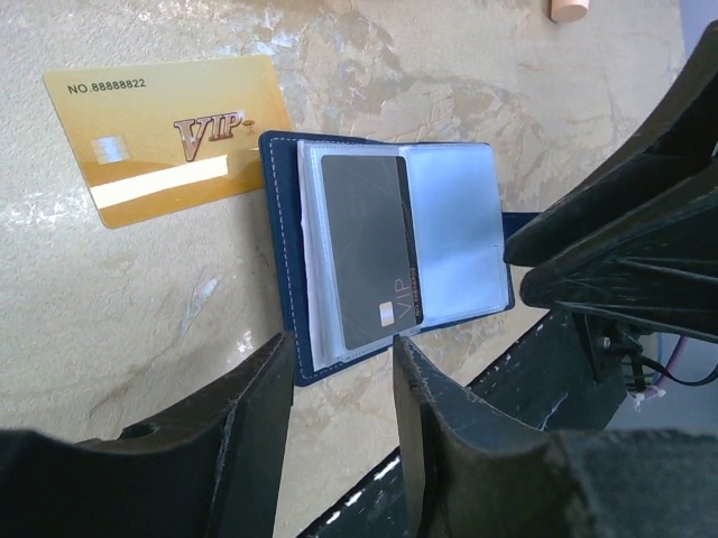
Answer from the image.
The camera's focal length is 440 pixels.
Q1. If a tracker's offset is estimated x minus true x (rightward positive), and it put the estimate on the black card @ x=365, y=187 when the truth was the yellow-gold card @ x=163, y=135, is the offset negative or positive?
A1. Positive

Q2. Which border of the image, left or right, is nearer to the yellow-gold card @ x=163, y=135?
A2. Left

